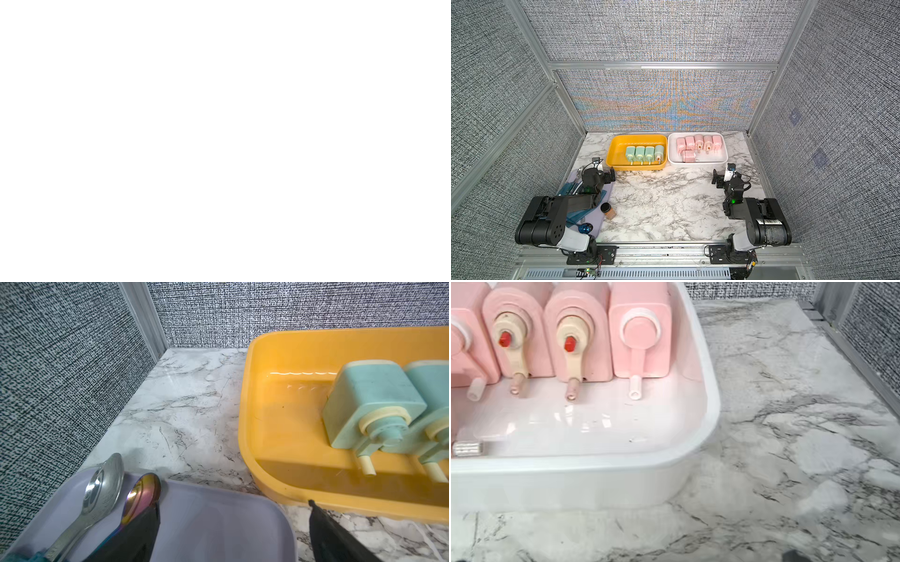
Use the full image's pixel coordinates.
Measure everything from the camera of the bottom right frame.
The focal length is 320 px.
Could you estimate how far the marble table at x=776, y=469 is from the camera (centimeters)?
Depth: 25 centimeters.
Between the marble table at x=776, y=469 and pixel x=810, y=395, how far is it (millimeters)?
Just about 100 millimeters.
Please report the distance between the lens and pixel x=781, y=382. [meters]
I'd say 0.33 meters.
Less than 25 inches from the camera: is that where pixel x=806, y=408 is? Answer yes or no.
yes
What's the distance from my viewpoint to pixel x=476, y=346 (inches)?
About 10 inches.
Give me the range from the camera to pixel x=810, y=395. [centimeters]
32 centimeters from the camera.
